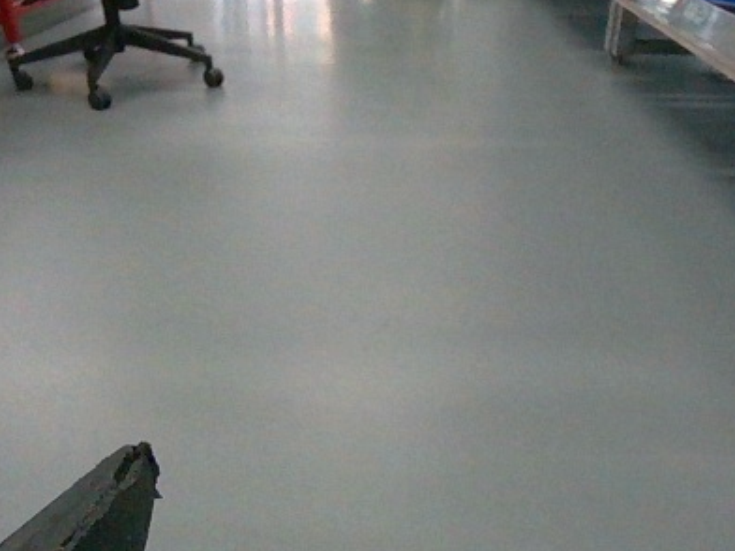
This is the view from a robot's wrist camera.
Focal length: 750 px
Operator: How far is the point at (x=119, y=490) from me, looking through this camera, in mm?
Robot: 90 millimeters.
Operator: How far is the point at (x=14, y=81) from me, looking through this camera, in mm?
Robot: 2426 millimeters.
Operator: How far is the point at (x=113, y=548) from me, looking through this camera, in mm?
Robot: 88 millimeters.
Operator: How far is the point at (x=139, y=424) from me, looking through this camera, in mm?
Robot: 973 millimeters.
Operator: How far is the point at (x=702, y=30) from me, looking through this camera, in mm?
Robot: 1538 millimeters.
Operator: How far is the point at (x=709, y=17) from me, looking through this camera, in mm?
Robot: 1512 millimeters.
